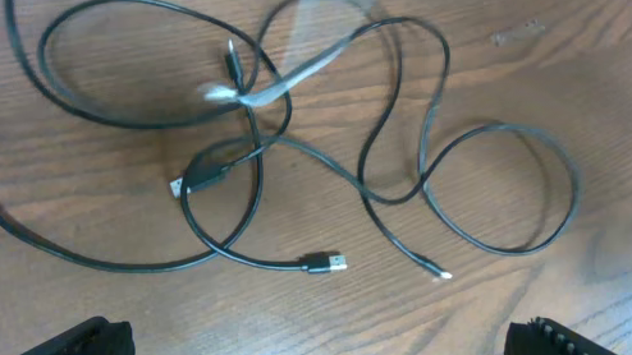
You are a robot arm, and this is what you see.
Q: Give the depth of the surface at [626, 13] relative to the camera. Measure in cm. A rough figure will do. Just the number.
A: 52
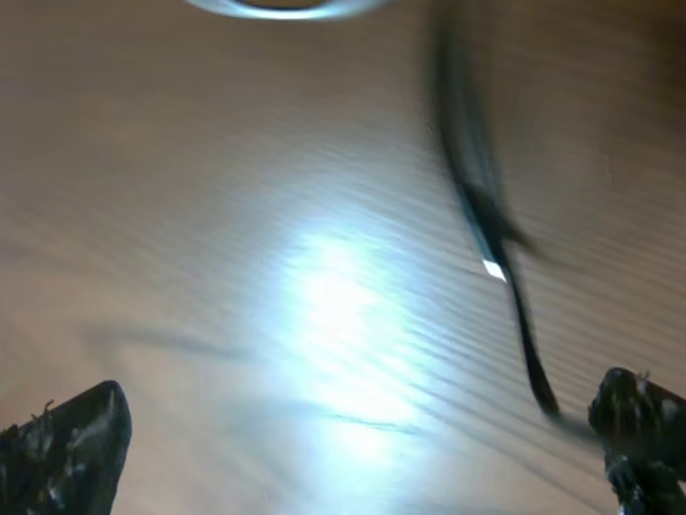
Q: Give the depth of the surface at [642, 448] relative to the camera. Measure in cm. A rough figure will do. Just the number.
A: 8
